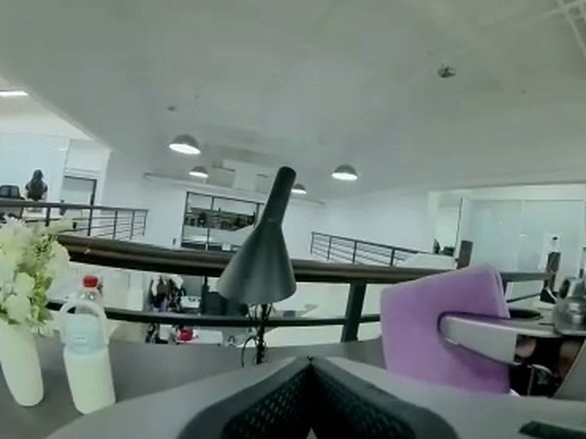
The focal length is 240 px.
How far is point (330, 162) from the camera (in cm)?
590.3
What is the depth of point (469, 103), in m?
3.111
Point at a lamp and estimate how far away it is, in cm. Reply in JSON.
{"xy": [257, 274], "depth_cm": 38.4}
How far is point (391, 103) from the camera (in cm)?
364.9
